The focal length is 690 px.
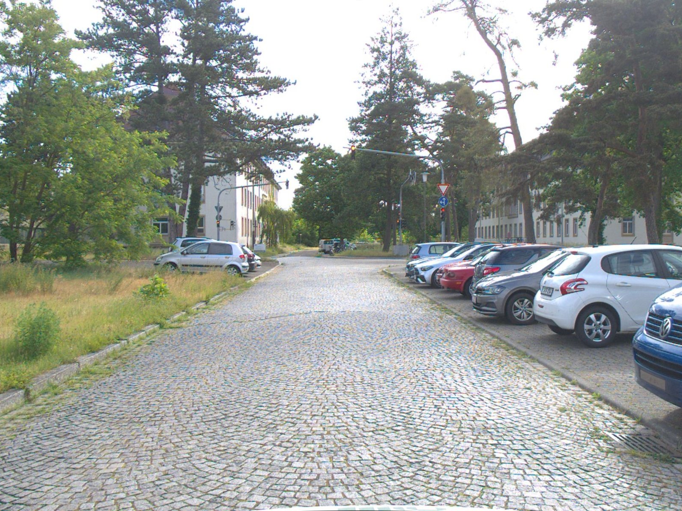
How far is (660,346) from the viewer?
5888mm

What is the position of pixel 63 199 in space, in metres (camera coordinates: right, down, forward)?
(-9.91, -1.89, 24.79)

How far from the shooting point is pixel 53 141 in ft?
78.9

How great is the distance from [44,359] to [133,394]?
1.78m

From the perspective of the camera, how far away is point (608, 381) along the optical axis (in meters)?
7.90

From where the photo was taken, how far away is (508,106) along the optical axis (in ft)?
145

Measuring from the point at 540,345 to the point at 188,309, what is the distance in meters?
7.98

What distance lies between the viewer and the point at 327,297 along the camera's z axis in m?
18.7

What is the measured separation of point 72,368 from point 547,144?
83.3 ft

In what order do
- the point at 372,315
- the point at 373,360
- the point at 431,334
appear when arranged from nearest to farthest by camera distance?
1. the point at 373,360
2. the point at 431,334
3. the point at 372,315

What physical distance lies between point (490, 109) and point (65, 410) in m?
41.4

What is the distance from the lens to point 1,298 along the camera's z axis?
1773 cm

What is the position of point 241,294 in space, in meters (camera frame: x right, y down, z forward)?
(-3.08, 1.14, 21.42)

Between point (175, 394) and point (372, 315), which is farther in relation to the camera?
point (372, 315)

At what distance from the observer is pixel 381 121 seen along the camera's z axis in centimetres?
7327

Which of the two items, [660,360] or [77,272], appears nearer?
[660,360]

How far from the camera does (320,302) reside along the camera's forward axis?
17267 mm

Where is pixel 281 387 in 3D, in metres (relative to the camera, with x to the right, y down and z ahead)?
(-0.62, 1.31, 7.22)

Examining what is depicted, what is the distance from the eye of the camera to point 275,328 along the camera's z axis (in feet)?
40.0

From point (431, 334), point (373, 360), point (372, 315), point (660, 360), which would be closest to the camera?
point (660, 360)

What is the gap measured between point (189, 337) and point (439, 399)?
5.85m

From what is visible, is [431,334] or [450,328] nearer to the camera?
[431,334]

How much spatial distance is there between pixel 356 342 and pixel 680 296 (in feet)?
17.5
